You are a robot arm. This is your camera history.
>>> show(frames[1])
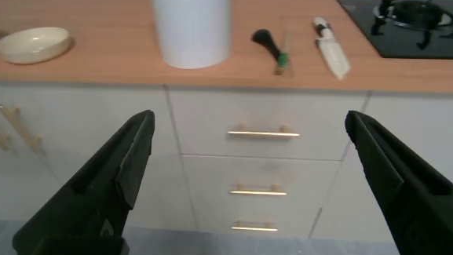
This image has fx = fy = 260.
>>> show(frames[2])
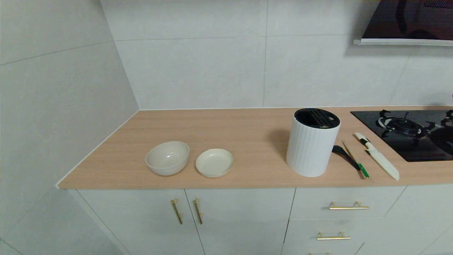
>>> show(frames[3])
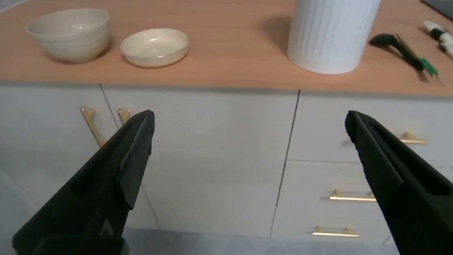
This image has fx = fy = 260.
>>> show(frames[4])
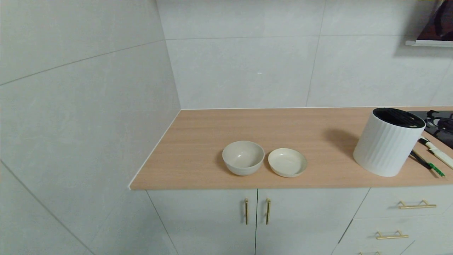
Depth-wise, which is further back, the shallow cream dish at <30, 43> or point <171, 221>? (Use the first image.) Point <171, 221> is the more distant one.
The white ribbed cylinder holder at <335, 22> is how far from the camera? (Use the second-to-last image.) Close to 0.377 m.
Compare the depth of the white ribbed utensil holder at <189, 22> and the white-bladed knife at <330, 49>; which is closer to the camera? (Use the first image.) The white ribbed utensil holder is the nearer one.
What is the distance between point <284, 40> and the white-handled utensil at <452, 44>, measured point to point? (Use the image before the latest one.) I'd say 0.332 m.
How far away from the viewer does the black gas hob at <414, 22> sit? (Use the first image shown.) Around 0.563 m.
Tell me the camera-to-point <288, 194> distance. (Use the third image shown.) About 0.673 m.
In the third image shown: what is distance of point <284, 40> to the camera Maybe 0.545 m.
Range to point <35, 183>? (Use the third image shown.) 0.718 m.
